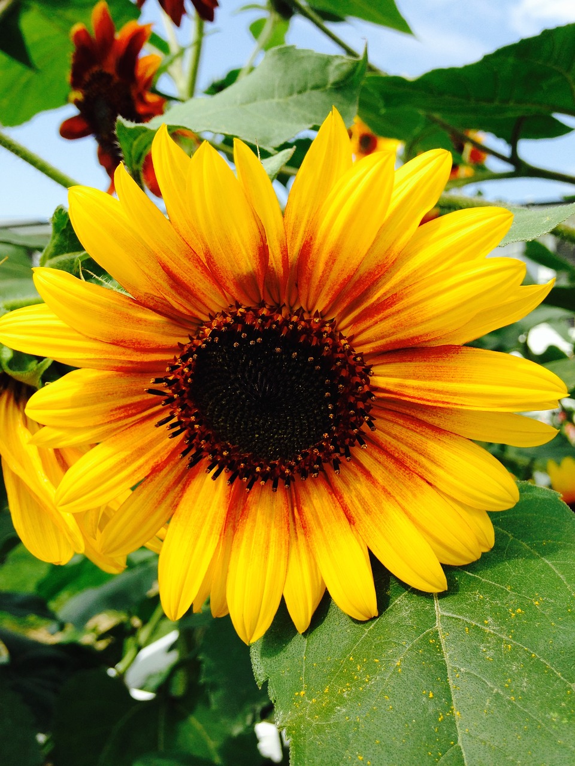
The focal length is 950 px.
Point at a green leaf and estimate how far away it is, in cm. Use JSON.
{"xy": [268, 101], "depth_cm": 34.4}
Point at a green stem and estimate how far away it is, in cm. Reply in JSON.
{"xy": [194, 57], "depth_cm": 50.2}
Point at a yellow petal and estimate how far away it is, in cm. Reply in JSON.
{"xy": [466, 379], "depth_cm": 27.9}
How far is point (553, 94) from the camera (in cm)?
42.3
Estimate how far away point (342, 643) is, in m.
0.279
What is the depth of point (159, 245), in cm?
28.3
